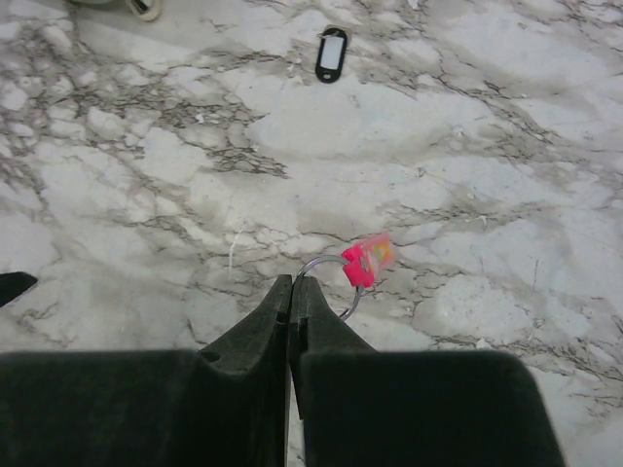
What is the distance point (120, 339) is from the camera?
289 mm

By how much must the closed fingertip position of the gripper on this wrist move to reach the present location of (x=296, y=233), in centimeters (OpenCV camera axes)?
(-0.6, -1.9, 14.5)

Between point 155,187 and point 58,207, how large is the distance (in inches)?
3.28

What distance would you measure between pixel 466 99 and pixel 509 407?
31.6 centimetres

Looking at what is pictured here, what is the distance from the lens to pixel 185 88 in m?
0.324

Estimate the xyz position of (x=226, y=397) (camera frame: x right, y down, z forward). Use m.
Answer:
(-0.009, 0.017, 0.041)

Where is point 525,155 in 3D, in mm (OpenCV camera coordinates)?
(162, -61, 291)

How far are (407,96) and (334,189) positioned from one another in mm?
97

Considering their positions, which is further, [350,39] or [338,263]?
[350,39]

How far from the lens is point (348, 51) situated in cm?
31.8

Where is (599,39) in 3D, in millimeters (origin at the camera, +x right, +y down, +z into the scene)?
(229, -157, 304)

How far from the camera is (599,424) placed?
254mm

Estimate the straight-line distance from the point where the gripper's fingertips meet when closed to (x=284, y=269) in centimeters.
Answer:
14.1

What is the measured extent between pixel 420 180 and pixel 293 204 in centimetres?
9.9

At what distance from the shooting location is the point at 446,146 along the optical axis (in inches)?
11.71

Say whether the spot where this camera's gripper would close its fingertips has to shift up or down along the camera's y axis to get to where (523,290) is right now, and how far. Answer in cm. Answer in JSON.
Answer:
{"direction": "down", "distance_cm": 2.1}

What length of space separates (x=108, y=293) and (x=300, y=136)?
0.195m

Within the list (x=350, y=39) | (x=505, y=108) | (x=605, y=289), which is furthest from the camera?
(x=350, y=39)

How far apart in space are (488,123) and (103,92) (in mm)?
322

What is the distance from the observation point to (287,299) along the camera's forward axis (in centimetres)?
11.5

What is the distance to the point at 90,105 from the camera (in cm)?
32.8

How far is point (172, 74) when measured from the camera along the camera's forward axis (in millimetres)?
327

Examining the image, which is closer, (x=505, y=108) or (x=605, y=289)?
(x=605, y=289)

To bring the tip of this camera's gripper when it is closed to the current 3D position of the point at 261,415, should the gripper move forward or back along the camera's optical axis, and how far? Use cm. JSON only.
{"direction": "back", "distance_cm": 9.4}

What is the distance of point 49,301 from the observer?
299mm

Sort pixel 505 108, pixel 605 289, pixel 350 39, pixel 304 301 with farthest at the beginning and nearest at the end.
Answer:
pixel 350 39
pixel 505 108
pixel 605 289
pixel 304 301

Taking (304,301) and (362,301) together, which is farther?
(362,301)
